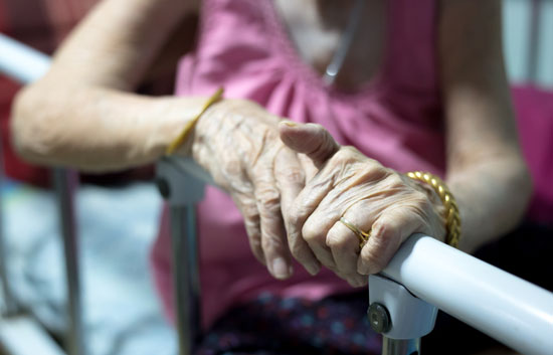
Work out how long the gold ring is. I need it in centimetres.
2.3 cm
